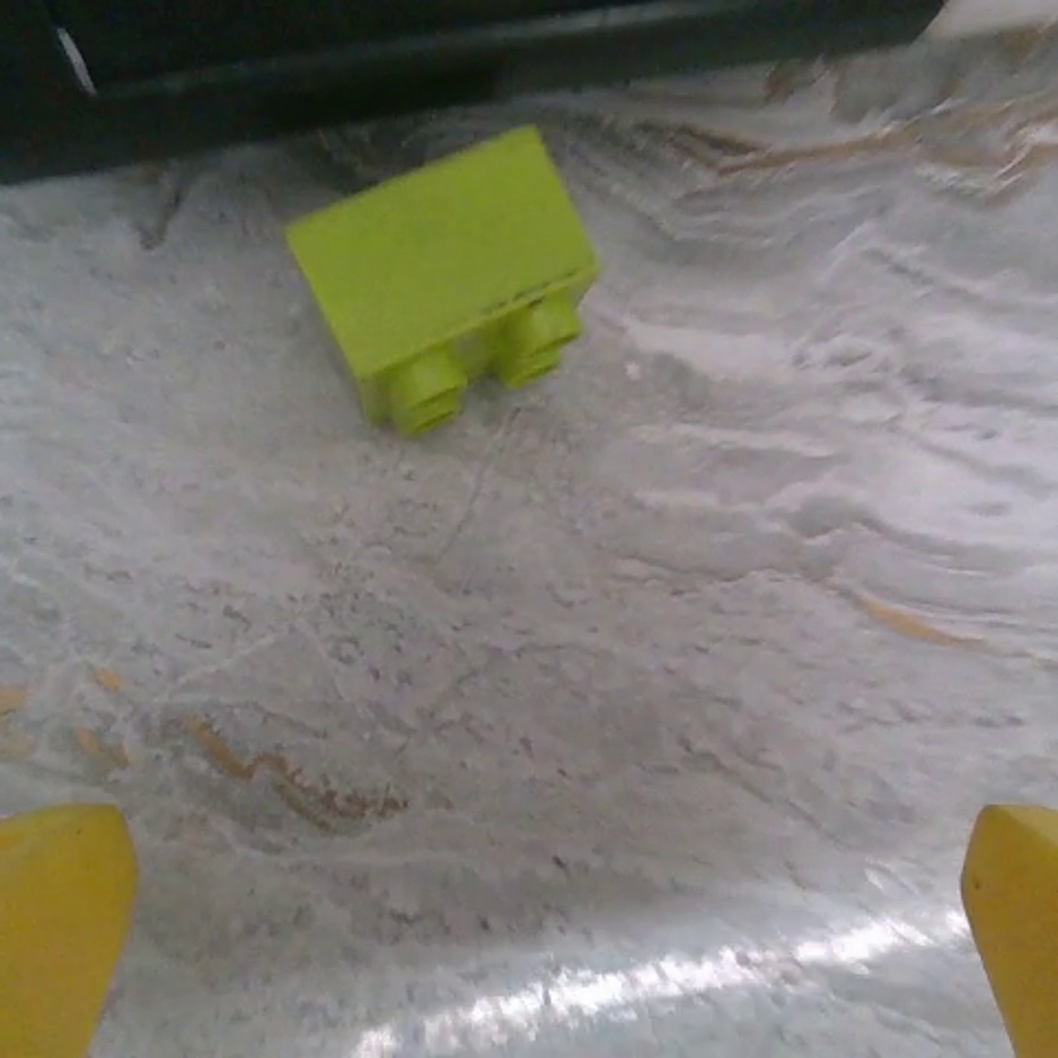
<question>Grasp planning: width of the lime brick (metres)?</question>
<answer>Something like 0.031 m.</answer>
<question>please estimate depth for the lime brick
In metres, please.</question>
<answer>Its depth is about 0.098 m.</answer>
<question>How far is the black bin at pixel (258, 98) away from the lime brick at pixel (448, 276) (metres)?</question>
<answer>About 0.031 m, straight-line.</answer>
